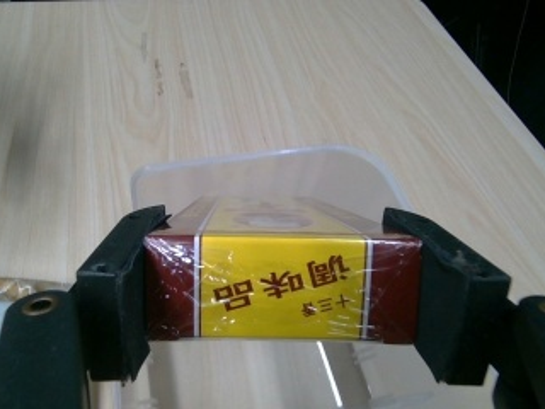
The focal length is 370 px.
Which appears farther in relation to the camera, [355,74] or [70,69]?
[355,74]

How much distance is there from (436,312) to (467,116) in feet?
1.162

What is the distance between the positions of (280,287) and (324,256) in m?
0.011

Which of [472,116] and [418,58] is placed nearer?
[472,116]

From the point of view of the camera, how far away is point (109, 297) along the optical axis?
6.3cm

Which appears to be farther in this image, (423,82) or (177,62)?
(423,82)

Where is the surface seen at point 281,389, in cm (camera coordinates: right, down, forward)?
(0.5, 10.5, 21.1)

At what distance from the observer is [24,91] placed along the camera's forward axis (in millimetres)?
300

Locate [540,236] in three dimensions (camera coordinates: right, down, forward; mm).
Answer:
(207, 25, 308)

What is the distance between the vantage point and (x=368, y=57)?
0.406 metres

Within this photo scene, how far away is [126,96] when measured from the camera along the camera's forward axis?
12.41 inches

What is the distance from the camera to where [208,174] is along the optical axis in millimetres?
180

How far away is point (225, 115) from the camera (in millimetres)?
322

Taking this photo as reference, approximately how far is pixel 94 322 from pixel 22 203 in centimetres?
23.0

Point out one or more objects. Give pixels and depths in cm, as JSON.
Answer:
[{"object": "box", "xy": [281, 283], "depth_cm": 7.5}]

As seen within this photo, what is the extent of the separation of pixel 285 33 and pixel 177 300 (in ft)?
1.287

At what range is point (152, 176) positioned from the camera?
170 mm

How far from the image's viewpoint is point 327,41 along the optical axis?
41.0cm
